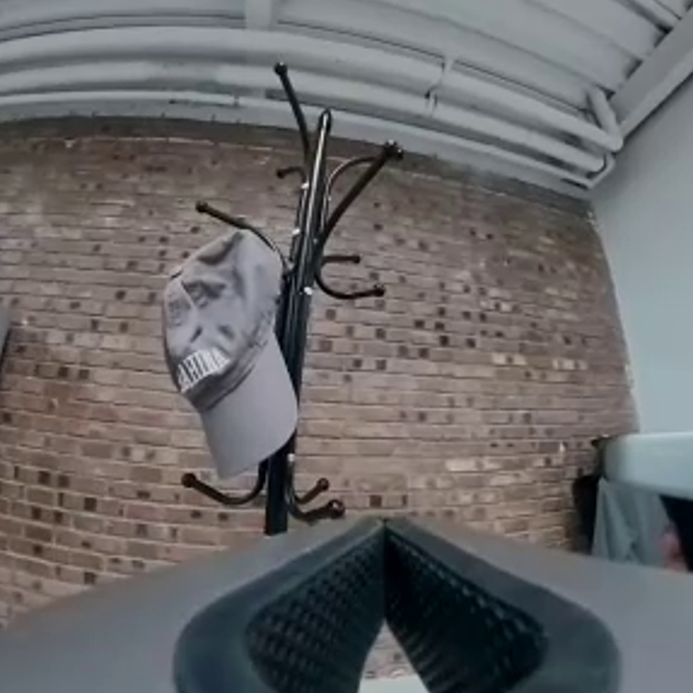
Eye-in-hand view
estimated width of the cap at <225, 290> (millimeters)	117
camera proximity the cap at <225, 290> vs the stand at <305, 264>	cap
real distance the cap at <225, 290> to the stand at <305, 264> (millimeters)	183
